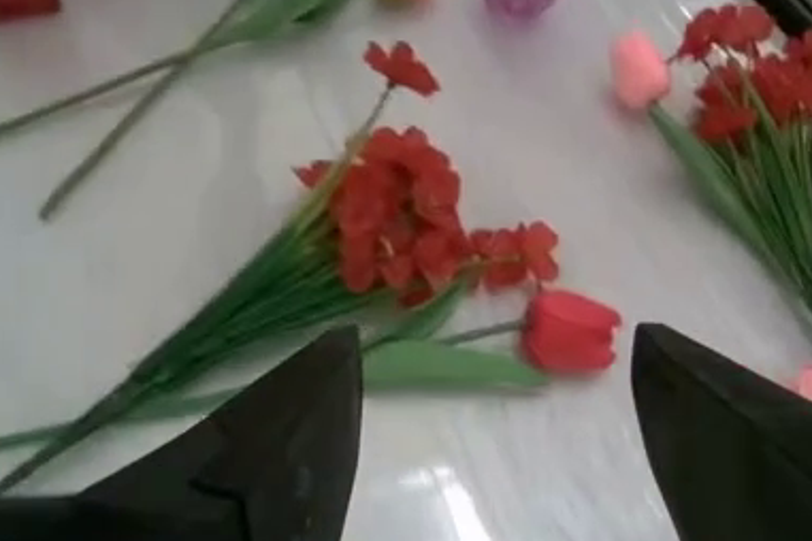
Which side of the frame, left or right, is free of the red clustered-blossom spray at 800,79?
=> left
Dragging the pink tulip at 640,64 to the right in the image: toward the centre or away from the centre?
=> away from the centre
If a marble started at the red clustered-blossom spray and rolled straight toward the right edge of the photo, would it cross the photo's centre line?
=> no
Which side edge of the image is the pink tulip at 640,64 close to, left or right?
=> right
